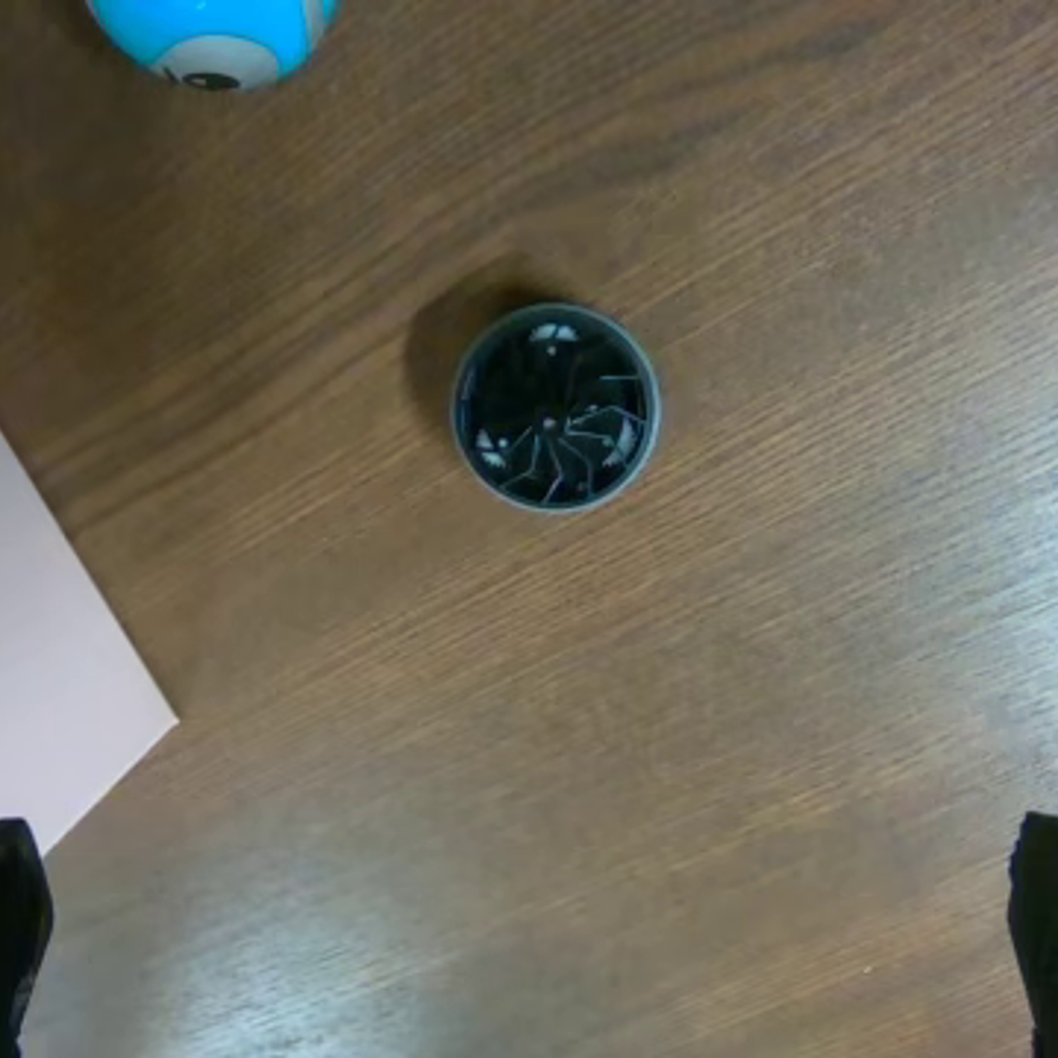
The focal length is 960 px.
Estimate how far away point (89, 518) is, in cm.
28.9
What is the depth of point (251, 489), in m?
0.280
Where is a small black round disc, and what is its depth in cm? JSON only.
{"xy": [556, 407], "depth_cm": 23.8}
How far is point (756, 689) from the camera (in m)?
0.275
